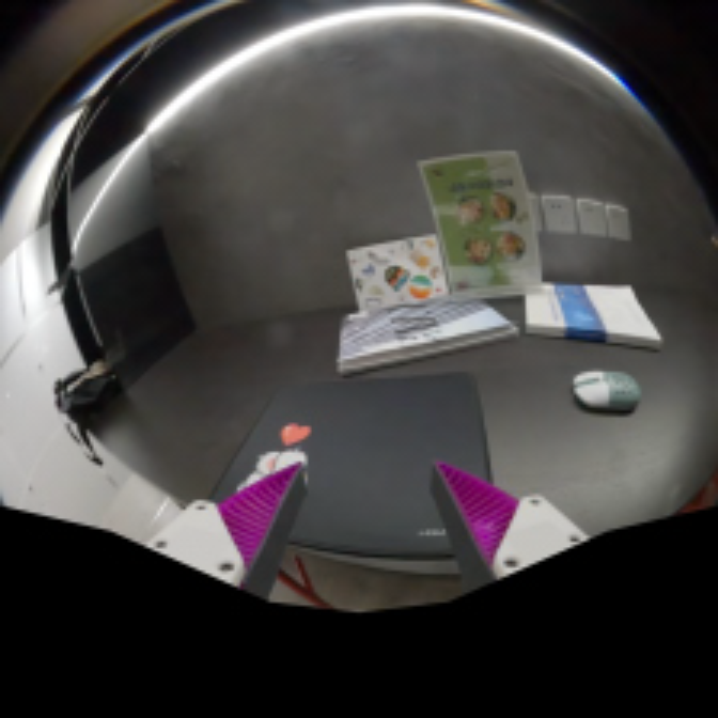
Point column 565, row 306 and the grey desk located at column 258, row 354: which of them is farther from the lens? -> grey desk located at column 258, row 354
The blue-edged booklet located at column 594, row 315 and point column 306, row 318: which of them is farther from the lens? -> point column 306, row 318
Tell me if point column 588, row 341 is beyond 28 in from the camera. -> no
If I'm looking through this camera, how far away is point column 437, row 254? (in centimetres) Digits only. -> 59.2
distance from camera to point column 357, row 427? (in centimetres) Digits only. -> 32.3
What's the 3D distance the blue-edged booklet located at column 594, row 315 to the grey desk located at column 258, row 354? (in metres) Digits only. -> 0.690
